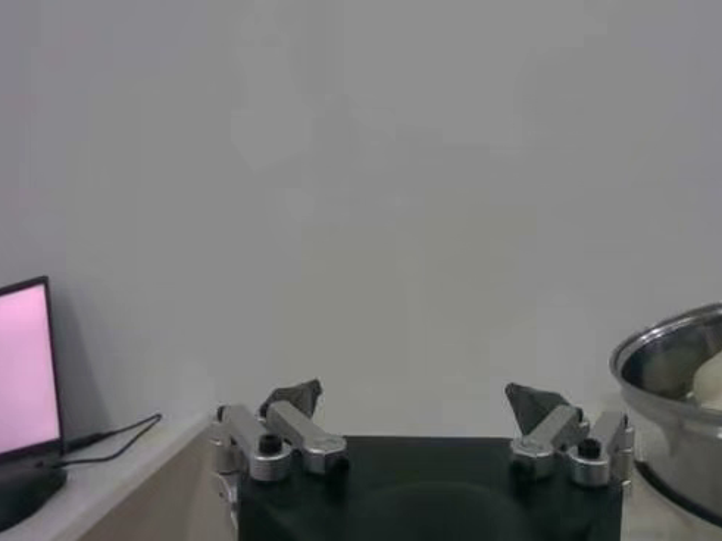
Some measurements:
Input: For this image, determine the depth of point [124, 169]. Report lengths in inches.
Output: Approx. 27.3 in
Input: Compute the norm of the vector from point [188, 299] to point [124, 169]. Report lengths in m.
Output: Approx. 0.200 m
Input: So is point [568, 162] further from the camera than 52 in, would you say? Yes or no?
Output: No
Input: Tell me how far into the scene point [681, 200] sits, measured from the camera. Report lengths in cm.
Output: Approx. 58.3 cm
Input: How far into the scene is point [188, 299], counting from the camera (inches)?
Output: Approx. 27.1 in
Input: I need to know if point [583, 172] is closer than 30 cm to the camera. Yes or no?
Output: No
